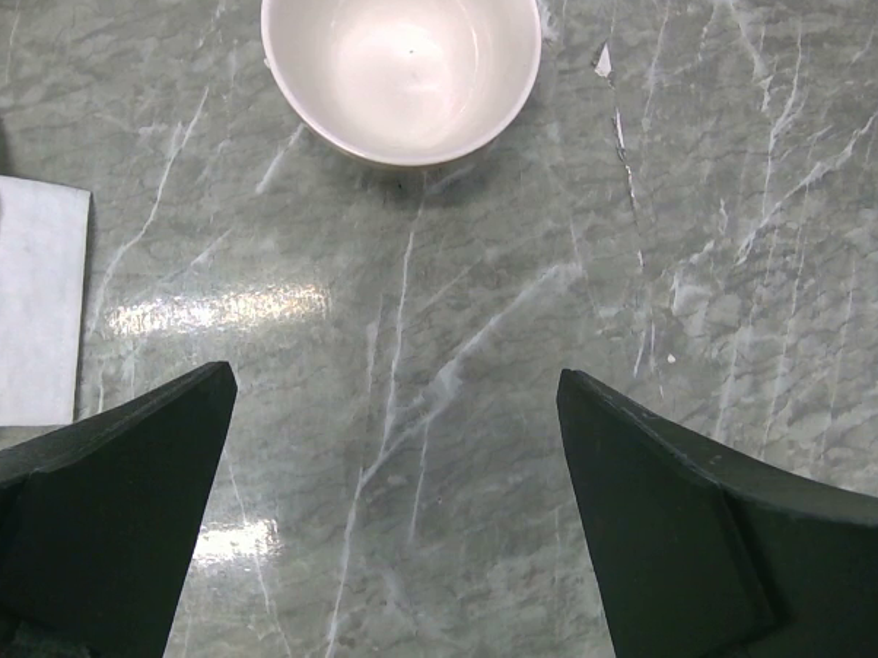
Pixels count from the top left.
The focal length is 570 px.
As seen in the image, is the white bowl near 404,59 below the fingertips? No.
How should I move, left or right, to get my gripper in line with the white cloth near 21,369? The white cloth near 21,369? left.
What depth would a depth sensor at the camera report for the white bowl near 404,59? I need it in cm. Approximately 28.5 centimeters.
